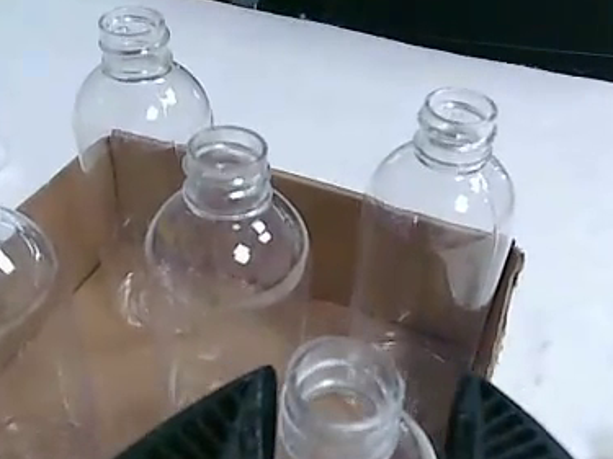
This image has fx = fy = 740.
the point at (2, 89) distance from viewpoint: 43 cm.
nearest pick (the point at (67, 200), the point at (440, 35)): The point at (67, 200).
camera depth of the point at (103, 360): 26 cm.
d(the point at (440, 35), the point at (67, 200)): 42 cm.
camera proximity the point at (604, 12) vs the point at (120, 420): The point at (120, 420).
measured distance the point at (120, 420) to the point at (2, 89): 26 cm.
